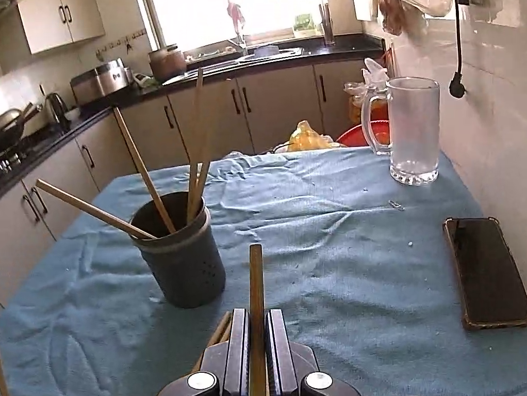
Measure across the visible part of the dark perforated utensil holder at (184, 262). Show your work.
True size ≈ 7.0 cm
Edge pixels: (149, 266), (212, 235)
Size in pixels = √((212 - 149)² + (266 - 235)²) = 70 px
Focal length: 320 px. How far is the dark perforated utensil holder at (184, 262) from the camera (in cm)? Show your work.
Depth = focal length × true size / size in pixels = 320 × 7.0 / 70 = 32.0 cm
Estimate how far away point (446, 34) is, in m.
0.504
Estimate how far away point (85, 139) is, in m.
1.343
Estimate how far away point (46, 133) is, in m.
1.448
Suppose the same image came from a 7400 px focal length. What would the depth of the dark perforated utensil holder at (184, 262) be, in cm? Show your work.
Depth = focal length × true size / size in pixels = 7400 × 7.0 / 70 = 740.0 cm
